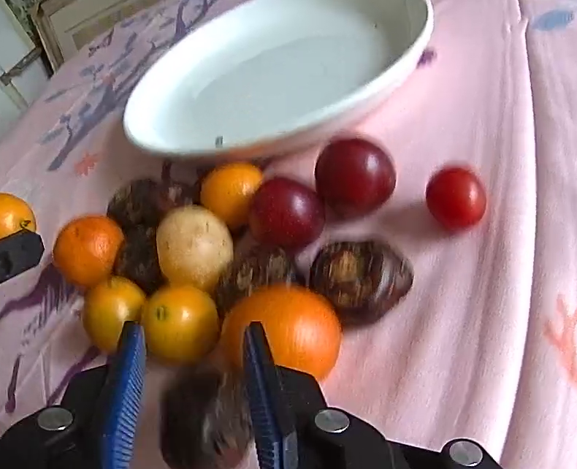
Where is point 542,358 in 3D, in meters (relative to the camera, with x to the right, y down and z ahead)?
(0.097, 0.045, 0.144)

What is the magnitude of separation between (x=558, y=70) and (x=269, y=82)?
0.216 metres

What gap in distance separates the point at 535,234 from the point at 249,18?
13.58 inches

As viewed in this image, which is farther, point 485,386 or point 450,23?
point 450,23

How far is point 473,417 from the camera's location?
0.461 feet

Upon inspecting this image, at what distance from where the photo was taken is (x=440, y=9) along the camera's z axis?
1.104 ft

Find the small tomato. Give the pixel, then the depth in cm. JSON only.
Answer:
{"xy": [454, 196], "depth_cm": 18.7}

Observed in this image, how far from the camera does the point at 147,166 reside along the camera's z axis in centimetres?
33.4

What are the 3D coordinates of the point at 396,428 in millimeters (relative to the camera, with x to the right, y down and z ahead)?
(42, 69, 149)

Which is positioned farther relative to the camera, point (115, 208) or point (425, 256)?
point (115, 208)

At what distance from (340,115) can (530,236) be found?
0.389ft

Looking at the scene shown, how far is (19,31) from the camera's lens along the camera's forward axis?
4.264 feet

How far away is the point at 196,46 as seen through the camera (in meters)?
0.402

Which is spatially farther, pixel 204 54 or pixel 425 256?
pixel 204 54

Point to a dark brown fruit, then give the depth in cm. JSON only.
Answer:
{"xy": [206, 420], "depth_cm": 14.5}

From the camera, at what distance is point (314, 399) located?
88 mm

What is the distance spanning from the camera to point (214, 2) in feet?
1.819

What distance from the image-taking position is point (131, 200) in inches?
10.73

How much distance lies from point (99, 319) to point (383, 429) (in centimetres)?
14.0

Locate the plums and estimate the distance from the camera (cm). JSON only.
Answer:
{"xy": [353, 172], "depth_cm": 20.9}
